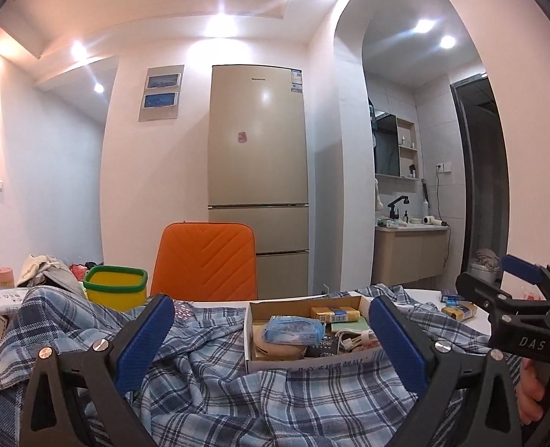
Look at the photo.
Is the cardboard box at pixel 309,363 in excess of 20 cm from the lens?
yes

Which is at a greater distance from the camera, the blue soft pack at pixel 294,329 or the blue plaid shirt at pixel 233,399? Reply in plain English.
The blue soft pack is further.

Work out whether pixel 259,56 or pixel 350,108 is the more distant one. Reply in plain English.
Probably pixel 259,56.

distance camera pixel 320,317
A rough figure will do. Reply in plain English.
Its depth is about 39 cm.

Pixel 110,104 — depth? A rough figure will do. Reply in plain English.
Roughly 136 cm from the viewpoint.

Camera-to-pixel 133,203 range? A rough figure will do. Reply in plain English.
The camera is 149 cm from pixel 133,203.

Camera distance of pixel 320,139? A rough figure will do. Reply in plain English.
About 164 cm.

